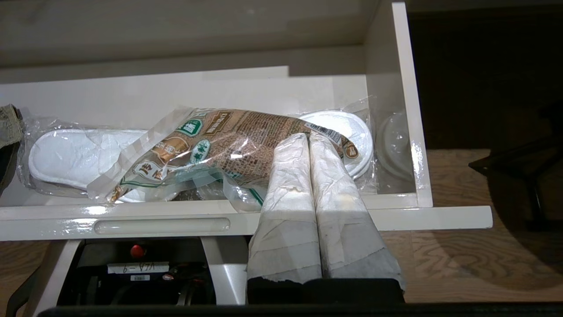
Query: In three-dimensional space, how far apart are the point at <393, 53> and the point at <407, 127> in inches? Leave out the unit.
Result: 3.9
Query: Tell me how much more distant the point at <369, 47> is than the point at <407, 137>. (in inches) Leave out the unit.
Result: 5.3
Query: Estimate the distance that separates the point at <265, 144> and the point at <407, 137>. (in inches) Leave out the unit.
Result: 6.5
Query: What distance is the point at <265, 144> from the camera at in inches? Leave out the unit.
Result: 13.6
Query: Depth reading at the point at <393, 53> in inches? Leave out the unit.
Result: 13.7
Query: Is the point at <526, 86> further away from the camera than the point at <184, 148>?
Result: Yes
